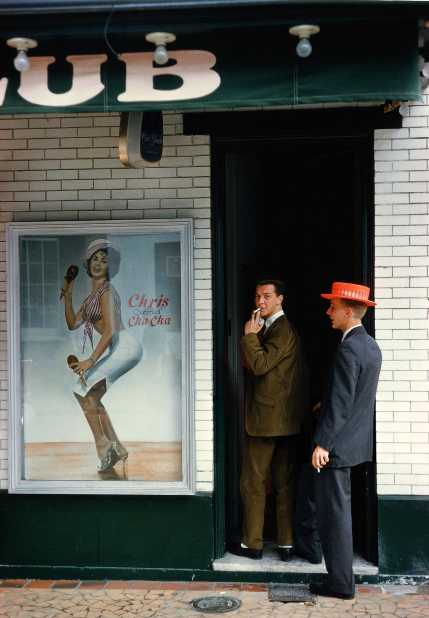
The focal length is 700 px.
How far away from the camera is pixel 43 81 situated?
413 centimetres

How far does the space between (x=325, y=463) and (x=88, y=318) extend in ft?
6.74

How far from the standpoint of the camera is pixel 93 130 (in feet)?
17.3

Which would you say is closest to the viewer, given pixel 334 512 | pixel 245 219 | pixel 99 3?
pixel 99 3

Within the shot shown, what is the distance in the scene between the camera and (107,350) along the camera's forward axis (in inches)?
207

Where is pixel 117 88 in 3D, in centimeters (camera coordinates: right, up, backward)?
(-57, 129, -409)

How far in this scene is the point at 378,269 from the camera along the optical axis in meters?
5.05

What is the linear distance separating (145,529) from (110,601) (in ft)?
1.88

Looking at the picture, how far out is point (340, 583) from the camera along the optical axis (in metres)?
4.67

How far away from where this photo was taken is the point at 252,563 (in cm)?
514

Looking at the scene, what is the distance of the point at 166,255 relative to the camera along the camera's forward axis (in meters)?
5.20

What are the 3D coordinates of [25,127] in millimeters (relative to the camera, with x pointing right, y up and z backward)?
(-1450, 1392, -5344)

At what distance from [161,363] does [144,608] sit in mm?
1691

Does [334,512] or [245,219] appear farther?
[245,219]

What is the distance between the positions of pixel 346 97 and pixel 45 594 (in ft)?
12.7

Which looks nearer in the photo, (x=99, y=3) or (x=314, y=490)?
(x=99, y=3)

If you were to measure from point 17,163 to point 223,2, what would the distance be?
2.24 m

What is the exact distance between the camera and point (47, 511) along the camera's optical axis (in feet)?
17.2

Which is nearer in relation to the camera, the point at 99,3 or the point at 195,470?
the point at 99,3

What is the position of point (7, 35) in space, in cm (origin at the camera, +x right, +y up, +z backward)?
(-119, 158, -402)

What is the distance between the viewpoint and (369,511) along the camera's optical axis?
201 inches

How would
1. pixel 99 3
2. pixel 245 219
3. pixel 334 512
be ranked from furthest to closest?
pixel 245 219 > pixel 334 512 > pixel 99 3

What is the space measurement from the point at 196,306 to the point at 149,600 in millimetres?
2081
